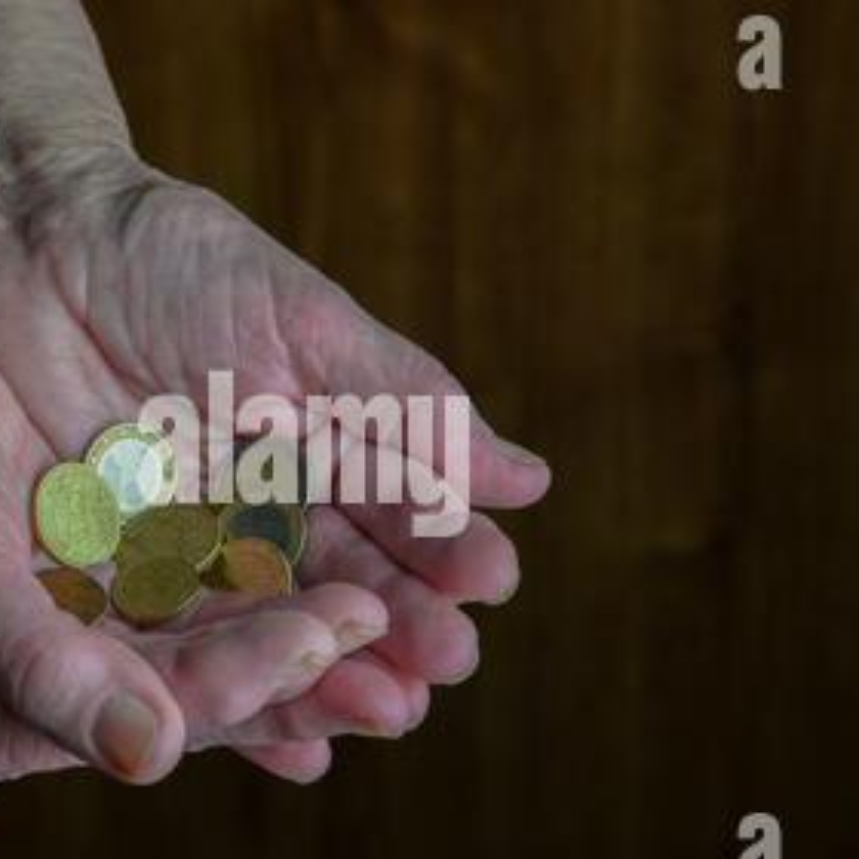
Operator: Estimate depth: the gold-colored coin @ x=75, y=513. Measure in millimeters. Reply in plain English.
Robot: Seen from the camera, the gold-colored coin @ x=75, y=513 lies at a depth of 734 mm.
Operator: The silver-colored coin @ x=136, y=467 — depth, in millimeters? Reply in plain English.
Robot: The silver-colored coin @ x=136, y=467 sits 753 mm from the camera.
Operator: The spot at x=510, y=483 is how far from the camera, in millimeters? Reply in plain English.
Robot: The distance from the camera to the spot at x=510, y=483 is 717 mm.
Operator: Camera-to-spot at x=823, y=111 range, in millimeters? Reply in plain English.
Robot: The spot at x=823, y=111 lies at roughly 1007 mm from the camera.
